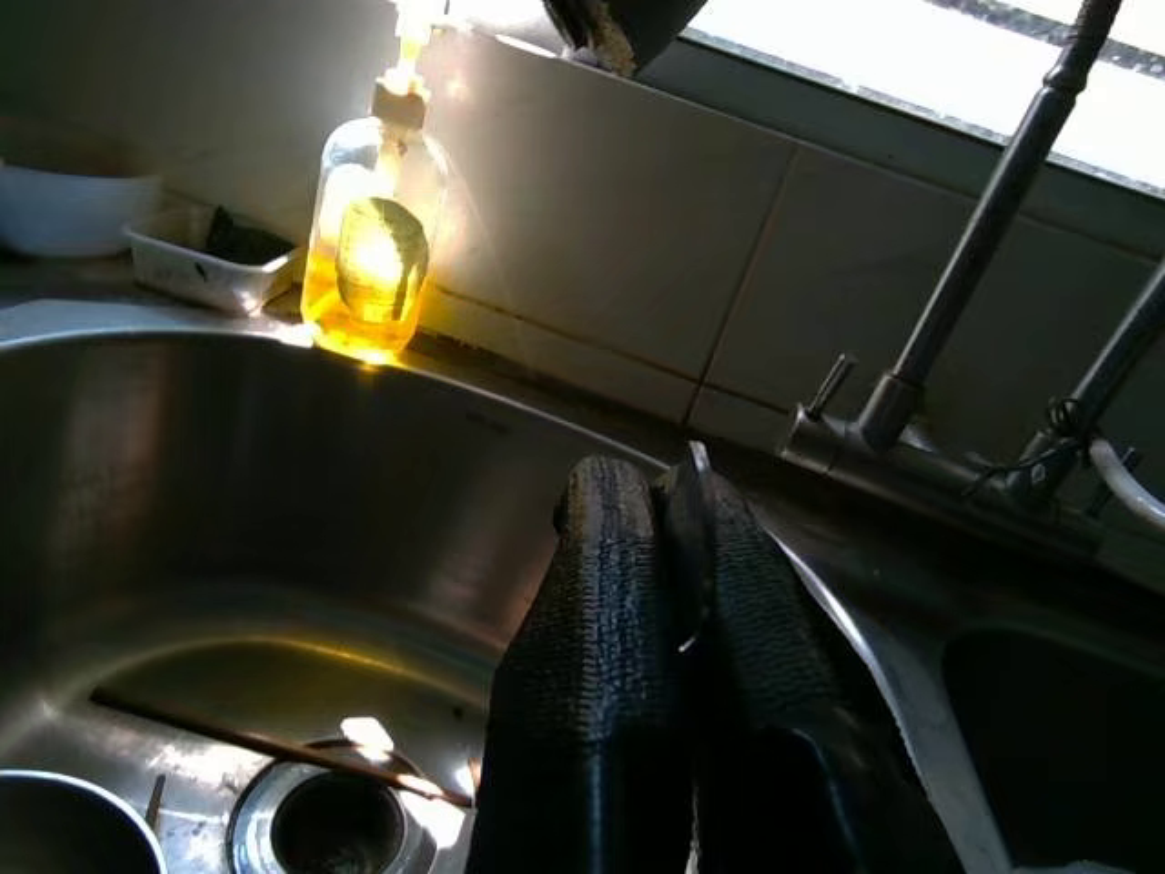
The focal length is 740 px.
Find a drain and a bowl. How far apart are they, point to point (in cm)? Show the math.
Drain: pixel (337, 823), depth ~ 41.8 cm
Bowl: pixel (50, 223), depth ~ 41.7 cm
Gap in the image plane ~ 37.8 cm
Depth gap = 41.8 - 41.7 = 0.1 cm
Total distance = sqrt(gap in the image plane**2 + depth gap**2) = sqrt(37.8**2 + 0.1**2) = 37.8 cm
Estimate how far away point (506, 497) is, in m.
0.475
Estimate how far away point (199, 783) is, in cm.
40.8
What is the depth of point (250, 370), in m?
0.438
